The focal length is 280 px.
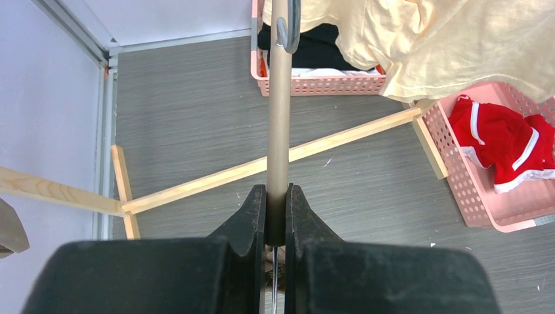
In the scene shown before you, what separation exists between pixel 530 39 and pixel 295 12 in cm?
25.7

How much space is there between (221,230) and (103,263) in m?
0.06

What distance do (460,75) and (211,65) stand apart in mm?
495

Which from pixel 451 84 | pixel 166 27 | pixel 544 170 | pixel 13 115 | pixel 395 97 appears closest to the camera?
pixel 451 84

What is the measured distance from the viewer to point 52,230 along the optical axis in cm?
46.8

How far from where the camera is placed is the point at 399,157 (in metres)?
0.56

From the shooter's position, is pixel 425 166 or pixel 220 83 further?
pixel 220 83

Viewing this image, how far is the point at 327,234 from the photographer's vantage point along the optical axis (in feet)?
0.27

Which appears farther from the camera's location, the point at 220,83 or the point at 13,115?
the point at 220,83

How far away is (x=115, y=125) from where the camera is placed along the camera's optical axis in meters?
0.60

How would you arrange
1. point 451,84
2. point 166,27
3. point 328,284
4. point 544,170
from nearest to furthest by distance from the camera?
point 328,284 → point 451,84 → point 544,170 → point 166,27

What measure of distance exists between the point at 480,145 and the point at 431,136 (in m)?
0.09

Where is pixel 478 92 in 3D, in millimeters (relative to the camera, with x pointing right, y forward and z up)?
(430, 602, 137)

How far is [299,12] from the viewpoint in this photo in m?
0.11

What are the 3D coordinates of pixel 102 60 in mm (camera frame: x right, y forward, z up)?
(-417, 672, 231)

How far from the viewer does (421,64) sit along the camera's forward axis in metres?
0.32

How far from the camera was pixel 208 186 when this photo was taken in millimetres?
536

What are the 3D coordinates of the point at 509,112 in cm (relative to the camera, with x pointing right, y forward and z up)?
(42.0, 51.0, 8.2)

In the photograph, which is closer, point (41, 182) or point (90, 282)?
point (90, 282)

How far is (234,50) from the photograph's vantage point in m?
0.65

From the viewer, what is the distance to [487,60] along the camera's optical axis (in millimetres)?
282

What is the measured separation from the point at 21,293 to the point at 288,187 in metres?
0.49

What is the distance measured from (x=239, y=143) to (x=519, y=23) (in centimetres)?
45.4
